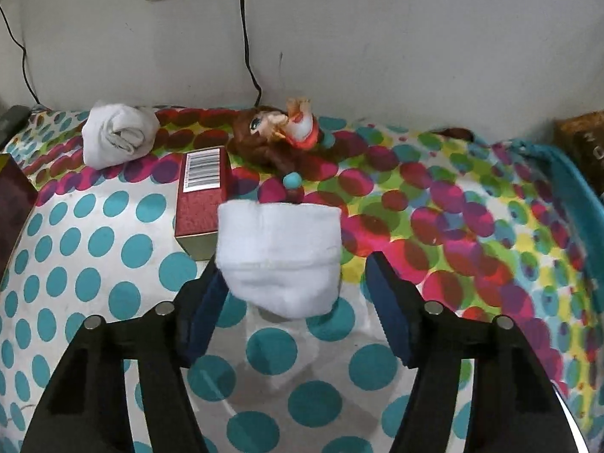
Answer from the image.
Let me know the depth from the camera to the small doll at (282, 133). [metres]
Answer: about 0.148 metres
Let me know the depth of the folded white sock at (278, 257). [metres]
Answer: about 0.089 metres
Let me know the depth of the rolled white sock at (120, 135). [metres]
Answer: about 0.159 metres
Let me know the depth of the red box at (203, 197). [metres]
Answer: about 0.131 metres
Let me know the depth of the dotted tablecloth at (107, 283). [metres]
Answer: about 0.123 metres
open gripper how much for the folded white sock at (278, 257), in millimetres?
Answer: about 48 millimetres
